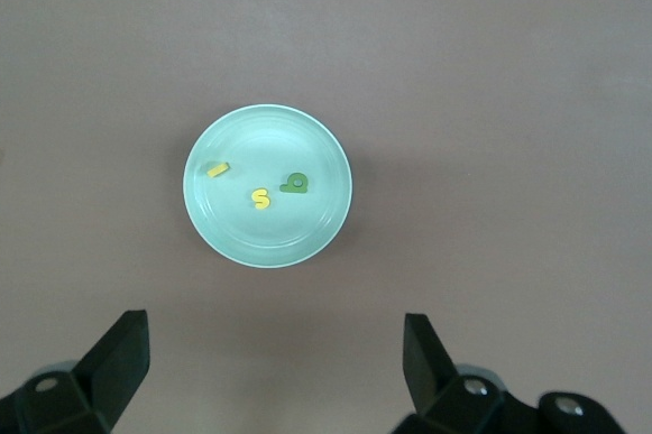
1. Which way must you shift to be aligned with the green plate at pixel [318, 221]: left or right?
Right.
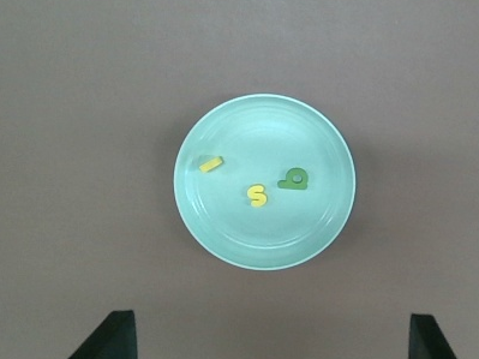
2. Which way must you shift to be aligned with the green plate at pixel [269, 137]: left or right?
Left.
